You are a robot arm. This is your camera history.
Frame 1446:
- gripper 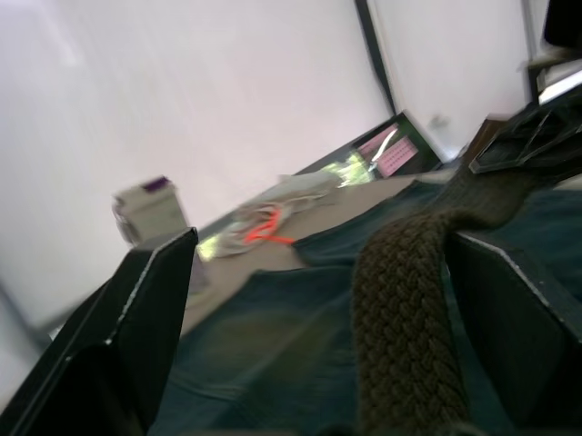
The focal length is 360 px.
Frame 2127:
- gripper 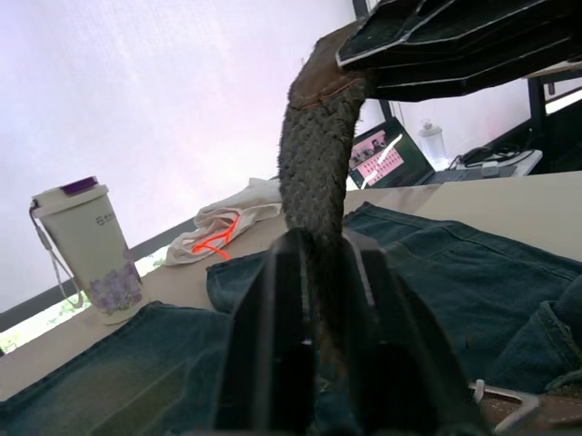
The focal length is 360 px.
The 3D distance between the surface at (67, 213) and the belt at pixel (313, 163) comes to 0.413 metres.
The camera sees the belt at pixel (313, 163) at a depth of 0.103 metres.
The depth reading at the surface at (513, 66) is 0.093 metres.
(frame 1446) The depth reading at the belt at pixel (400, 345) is 0.077 metres.
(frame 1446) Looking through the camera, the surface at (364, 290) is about 0.086 metres away.
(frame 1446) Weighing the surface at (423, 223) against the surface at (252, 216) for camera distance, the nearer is the surface at (423, 223).
